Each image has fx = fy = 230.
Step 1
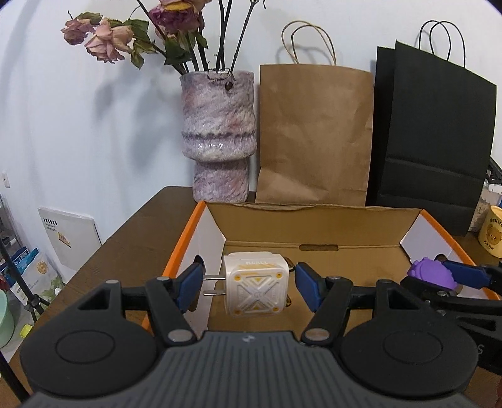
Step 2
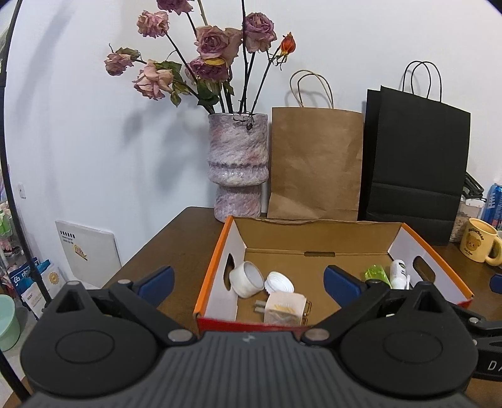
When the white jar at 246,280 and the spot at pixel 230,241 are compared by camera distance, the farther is the spot at pixel 230,241.
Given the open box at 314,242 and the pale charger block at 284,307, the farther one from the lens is the open box.
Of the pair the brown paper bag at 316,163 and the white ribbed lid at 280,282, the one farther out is the brown paper bag.
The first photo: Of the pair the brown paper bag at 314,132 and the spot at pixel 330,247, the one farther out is the brown paper bag at 314,132.
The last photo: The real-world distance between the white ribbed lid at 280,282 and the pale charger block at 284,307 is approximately 6.5 cm.
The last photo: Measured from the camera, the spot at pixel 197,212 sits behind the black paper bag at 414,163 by 19.2 cm.
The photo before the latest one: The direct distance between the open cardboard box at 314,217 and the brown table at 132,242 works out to 27.5 cm.
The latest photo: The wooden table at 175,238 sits 46.0 cm from the camera.
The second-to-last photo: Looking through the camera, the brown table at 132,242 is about 33.3 cm away.
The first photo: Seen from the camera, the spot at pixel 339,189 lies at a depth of 39.7 cm.
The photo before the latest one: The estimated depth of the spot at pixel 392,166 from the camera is 32.8 cm.
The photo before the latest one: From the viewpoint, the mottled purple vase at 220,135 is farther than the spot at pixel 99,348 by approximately 30.3 cm.
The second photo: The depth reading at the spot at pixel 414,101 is 35.3 cm.
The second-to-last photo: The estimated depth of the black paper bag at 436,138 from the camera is 28.8 cm.
